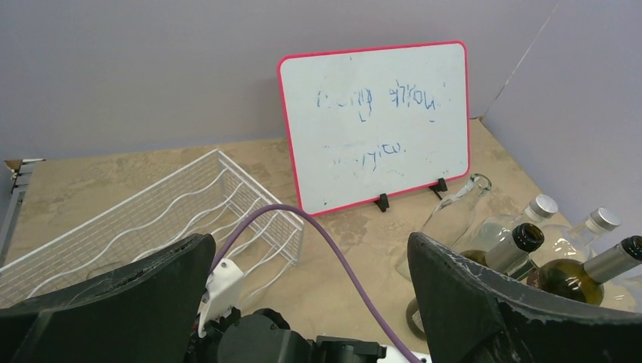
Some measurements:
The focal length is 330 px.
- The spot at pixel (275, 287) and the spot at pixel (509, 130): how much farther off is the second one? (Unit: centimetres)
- by 37.1 cm
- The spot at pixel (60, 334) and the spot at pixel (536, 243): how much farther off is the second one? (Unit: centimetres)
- by 26.8 cm
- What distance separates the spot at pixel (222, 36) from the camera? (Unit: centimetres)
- Close to 57.3 cm.
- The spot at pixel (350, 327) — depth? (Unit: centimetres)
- About 53.1 cm from the camera.
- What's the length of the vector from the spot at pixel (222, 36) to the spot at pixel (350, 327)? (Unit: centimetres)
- My estimate is 54.7 cm.
